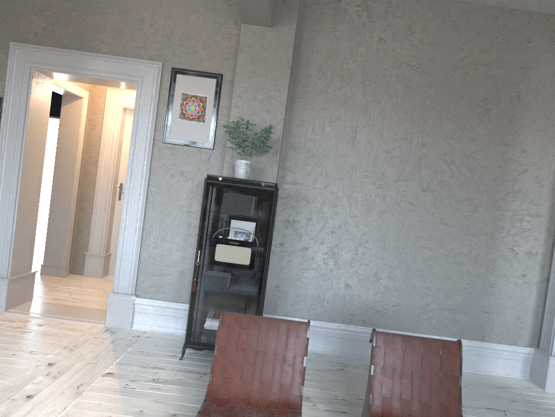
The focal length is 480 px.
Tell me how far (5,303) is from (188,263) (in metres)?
1.67

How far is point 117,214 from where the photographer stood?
629 cm

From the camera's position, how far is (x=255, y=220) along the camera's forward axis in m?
3.73

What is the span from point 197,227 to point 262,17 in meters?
1.88

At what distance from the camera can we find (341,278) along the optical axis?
437 centimetres

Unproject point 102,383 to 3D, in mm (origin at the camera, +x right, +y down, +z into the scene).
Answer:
(-1292, 1152, 3164)

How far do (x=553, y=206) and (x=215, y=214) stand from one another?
3.04 metres

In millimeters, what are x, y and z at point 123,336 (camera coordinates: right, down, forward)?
(-1496, 1095, 4118)

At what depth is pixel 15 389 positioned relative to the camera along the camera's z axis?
2.93 meters

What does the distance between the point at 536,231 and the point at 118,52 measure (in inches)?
161

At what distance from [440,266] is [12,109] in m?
4.09

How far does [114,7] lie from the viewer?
4.26m

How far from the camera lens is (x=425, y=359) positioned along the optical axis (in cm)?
263

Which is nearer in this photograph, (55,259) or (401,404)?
(401,404)

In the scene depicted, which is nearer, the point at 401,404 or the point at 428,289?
the point at 401,404

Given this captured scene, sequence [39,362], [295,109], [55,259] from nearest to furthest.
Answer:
[39,362]
[295,109]
[55,259]

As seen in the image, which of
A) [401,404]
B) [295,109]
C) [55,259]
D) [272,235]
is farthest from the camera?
[55,259]

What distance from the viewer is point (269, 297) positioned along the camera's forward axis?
437cm

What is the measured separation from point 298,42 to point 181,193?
5.60 ft

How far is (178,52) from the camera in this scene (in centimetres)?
428

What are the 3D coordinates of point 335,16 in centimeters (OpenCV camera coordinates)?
(34, -172, 429)

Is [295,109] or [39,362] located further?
[295,109]

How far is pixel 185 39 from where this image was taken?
14.0ft
